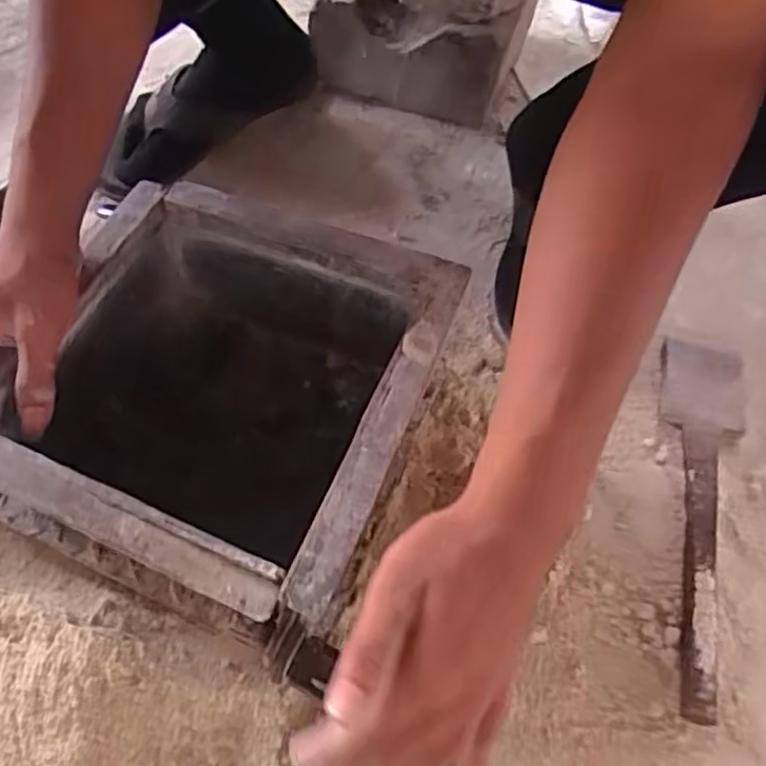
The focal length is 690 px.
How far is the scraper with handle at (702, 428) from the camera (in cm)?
47.3
